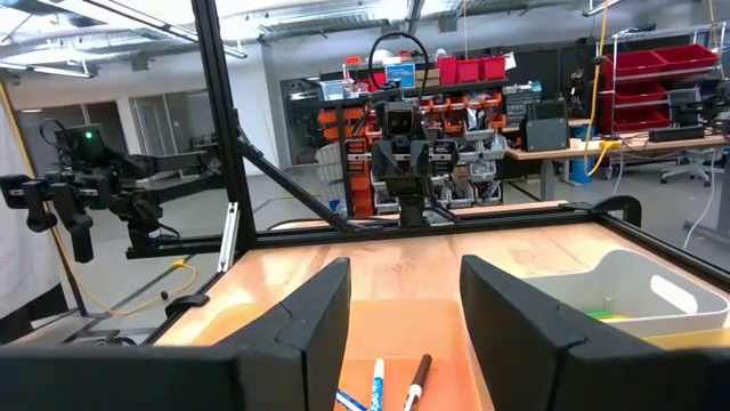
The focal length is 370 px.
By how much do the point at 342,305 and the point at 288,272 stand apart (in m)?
0.590

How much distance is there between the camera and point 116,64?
491.0cm

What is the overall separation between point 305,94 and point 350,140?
295.0cm

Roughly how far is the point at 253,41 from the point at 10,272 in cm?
394.1

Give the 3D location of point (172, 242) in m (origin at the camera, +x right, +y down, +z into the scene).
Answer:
(-0.438, 0.080, 0.829)

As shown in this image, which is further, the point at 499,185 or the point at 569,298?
the point at 499,185

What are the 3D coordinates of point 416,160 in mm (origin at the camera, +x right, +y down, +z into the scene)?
(79, -74, 582)

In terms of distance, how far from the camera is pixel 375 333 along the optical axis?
0.409m

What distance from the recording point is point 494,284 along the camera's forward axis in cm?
8.4

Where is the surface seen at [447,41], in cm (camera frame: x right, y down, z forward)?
(105.6, -215.3, 477.7)

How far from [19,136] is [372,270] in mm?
2582

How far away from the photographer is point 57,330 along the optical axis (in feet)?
7.345

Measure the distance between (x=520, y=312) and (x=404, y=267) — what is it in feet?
1.837

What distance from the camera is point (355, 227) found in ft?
2.538

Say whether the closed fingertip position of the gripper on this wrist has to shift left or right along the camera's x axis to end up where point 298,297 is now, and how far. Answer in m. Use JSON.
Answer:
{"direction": "left", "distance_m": 0.025}

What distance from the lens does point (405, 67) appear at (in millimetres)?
2297

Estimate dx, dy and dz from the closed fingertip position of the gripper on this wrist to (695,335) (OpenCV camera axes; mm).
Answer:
(253, 84, 184)

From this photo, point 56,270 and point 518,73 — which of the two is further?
point 518,73

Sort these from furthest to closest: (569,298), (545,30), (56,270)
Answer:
(545,30) → (56,270) → (569,298)

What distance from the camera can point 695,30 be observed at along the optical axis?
4.095m

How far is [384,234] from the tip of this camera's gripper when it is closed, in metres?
0.655

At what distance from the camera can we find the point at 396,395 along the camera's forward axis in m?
0.342

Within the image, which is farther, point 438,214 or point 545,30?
point 545,30

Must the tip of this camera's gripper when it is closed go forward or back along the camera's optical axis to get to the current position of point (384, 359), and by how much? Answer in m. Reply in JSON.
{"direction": "forward", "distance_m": 0.288}

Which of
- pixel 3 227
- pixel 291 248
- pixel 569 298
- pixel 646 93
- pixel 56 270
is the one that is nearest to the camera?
pixel 569 298

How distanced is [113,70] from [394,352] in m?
6.017

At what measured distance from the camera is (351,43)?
5.022 metres
